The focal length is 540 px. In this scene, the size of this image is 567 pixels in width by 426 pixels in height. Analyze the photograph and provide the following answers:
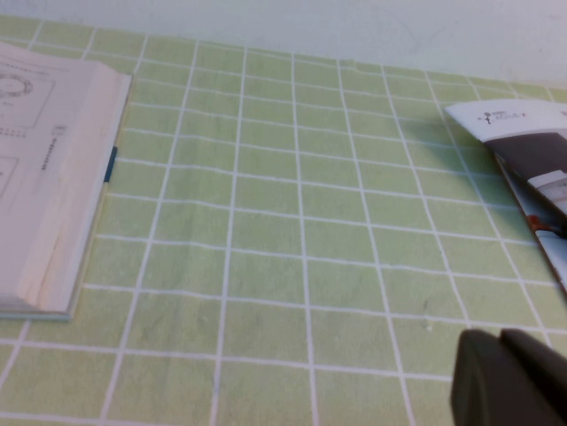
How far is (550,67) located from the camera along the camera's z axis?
2.018 feet

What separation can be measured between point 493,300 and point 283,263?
14.2cm

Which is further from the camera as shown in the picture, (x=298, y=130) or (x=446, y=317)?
(x=298, y=130)

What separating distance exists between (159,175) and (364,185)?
160 mm

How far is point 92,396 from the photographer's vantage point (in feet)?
0.855

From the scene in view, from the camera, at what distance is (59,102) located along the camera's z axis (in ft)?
1.335

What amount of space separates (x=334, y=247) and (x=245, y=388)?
127 millimetres

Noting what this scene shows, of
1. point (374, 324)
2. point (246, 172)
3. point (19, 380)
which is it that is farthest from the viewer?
point (246, 172)

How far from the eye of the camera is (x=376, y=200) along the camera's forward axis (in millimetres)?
418

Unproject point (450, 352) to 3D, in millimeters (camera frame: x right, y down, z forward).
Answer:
(100, 76, 322)

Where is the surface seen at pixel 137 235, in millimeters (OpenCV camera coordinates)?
(-92, 7, 344)

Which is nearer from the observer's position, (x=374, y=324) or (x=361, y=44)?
(x=374, y=324)

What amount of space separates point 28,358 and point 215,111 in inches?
10.54

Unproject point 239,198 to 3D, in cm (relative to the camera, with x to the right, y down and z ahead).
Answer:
(-3.1, -1.9, 38.9)

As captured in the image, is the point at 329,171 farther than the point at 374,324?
Yes

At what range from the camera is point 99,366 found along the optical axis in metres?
0.272

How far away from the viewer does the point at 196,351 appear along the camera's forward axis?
0.290 metres

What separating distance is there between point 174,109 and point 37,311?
22.8 cm

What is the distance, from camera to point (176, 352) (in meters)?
0.287

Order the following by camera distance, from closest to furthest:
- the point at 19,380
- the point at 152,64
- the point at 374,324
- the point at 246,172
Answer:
1. the point at 19,380
2. the point at 374,324
3. the point at 246,172
4. the point at 152,64

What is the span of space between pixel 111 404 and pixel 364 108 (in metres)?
0.364

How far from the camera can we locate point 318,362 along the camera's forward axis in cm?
29.9

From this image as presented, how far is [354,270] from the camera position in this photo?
14.07 inches
